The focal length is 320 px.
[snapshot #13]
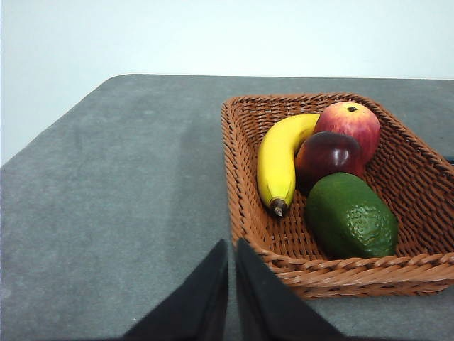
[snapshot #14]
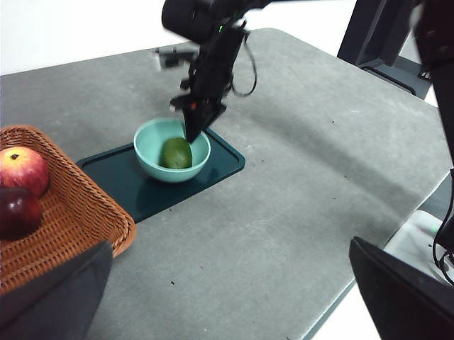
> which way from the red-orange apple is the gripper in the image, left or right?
Right.
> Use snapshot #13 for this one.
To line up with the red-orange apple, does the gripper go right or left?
Right.
